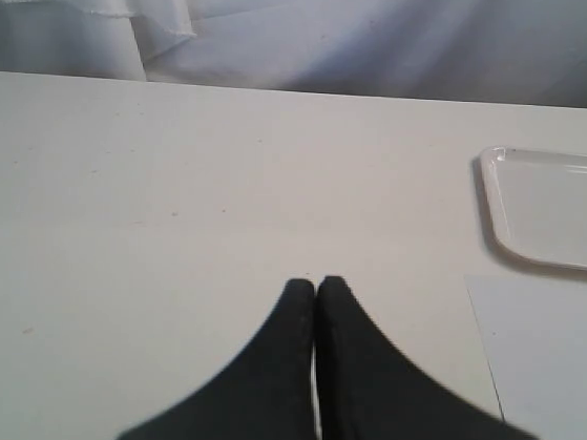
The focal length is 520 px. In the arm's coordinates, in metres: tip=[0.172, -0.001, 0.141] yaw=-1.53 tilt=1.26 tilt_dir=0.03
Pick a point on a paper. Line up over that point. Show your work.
Paper: at (570, 368)
Going straight down, the gripper lands: below the picture
Error right in the picture: about 0.168 m
Error up in the picture: about 0.117 m
Picture right, in the arm's axes = (cos(yaw), sin(yaw)) = (cos(-1.53), sin(-1.53)) = (0.041, -0.999)
Picture up, in the arm's axes = (-sin(yaw), cos(yaw)) = (0.999, 0.041)
Move = error right * picture right + error up * picture up = 0.168 * (0.041, -0.999) + 0.117 * (0.999, 0.041) = (0.124, -0.163) m
Goal = tip + move = (0.172, -0.001) + (0.124, -0.163) = (0.296, -0.164) m
Length of the move = sqrt(0.124^2 + (-0.163)^2) = 0.205 m
Already lined up (within 0.02 m)? 0.205 >= 0.02, so no
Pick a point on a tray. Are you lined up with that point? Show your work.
Tray: at (493, 205)
Going straight down, the gripper lands: below the picture
Error right in the picture: about 0.170 m
Error up in the picture: about 0.293 m
Picture right, in the arm's axes = (cos(yaw), sin(yaw)) = (cos(-1.53), sin(-1.53)) = (0.041, -0.999)
Picture up, in the arm's axes = (-sin(yaw), cos(yaw)) = (0.999, 0.041)
Move = error right * picture right + error up * picture up = 0.170 * (0.041, -0.999) + 0.293 * (0.999, 0.041) = (0.300, -0.158) m
Goal = tip + move = (0.172, -0.001) + (0.300, -0.158) = (0.472, -0.159) m
Length of the move = sqrt(0.300^2 + (-0.158)^2) = 0.339 m
Lined up (within 0.02 m)? 0.339 >= 0.02, so no
